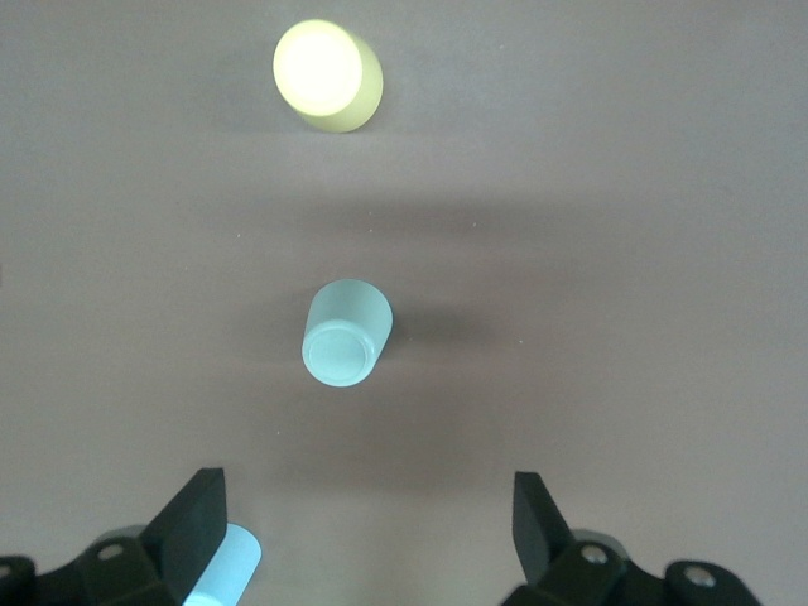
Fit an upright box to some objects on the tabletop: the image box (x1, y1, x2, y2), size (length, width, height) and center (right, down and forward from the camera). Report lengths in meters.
- pale yellow cylinder: [273, 19, 383, 133]; [0.064, 0.060, 0.085]; [-0.050, -0.156, 0.347] m
- light blue cylinder: [302, 279, 393, 386]; [0.063, 0.063, 0.083]; [-0.044, 0.019, 0.407] m

